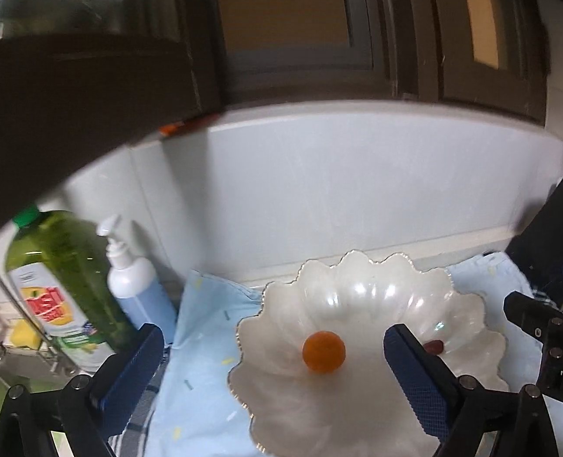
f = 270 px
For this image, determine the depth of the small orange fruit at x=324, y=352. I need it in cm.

25.4 cm.

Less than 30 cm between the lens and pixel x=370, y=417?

Yes.

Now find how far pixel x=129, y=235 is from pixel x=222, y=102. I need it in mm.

217 mm.

